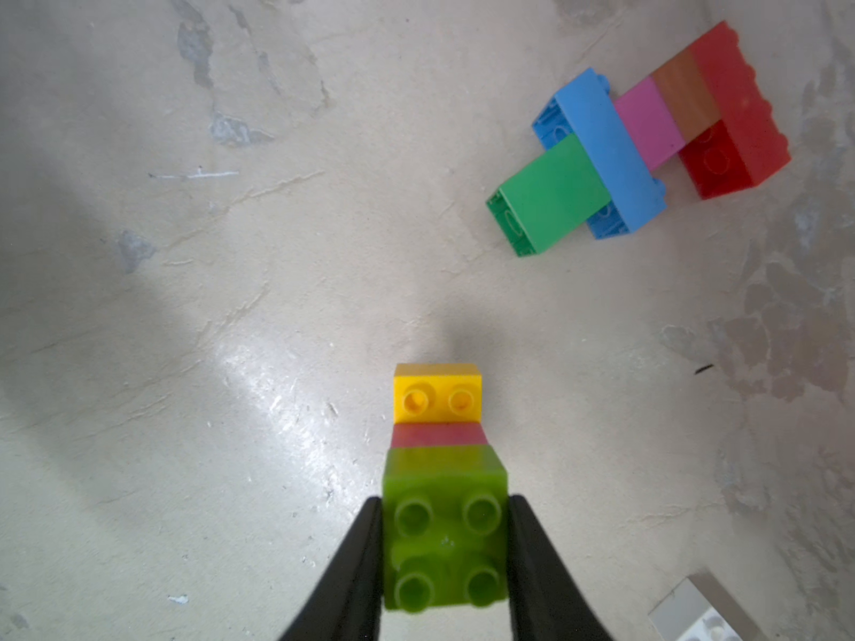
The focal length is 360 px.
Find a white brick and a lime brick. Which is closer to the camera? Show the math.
White brick: pixel (700, 616), depth ≈ 19.7 cm
Lime brick: pixel (444, 543), depth ≈ 8.3 cm
Depths: 8.3 < 19.7
Answer: lime brick
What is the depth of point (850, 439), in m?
0.212
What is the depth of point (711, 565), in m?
0.214
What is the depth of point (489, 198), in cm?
17.2
